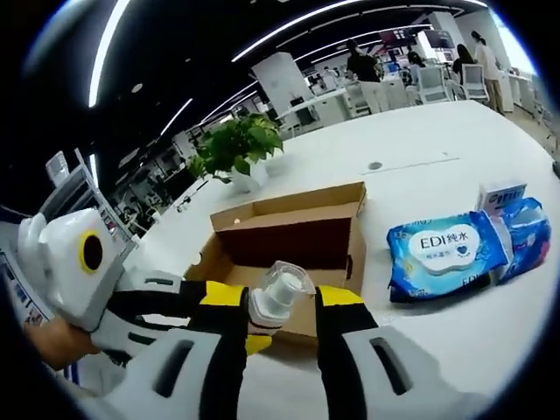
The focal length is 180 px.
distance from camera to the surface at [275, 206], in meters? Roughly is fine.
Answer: 0.47 meters
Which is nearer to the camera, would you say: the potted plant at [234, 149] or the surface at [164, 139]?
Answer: The potted plant at [234, 149]
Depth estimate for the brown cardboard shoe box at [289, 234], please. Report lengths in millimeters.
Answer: 286 millimeters
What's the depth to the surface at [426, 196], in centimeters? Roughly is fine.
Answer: 28 centimeters
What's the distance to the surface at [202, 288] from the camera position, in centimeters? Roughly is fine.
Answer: 13 centimeters
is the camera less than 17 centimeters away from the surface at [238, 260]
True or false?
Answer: False
